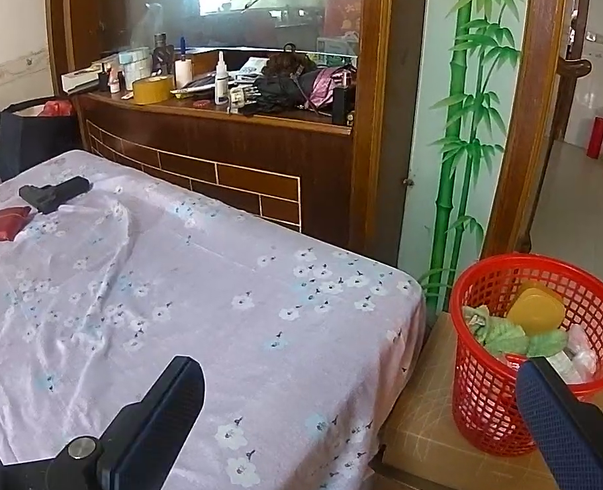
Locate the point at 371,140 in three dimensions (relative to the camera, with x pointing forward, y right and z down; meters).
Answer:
(0.658, 0.115, -0.176)

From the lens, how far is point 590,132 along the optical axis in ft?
10.374

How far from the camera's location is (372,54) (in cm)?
58.2

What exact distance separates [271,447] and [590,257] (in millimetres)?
2208

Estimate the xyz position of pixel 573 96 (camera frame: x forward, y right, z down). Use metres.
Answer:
(3.145, 2.616, -1.494)

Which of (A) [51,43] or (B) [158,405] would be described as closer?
(B) [158,405]

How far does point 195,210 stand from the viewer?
615 mm

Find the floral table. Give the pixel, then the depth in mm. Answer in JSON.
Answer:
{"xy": [165, 310], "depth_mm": 439}

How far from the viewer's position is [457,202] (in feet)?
2.510

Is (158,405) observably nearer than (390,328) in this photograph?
Yes

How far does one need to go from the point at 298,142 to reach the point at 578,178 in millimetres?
2982

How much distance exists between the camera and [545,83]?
0.440 metres

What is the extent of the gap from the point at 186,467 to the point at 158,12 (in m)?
1.214

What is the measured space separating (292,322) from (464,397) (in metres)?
0.210

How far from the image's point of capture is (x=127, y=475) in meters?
0.068

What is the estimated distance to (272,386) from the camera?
350 millimetres

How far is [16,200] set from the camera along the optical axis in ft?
2.264

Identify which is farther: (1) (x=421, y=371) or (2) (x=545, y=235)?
(2) (x=545, y=235)
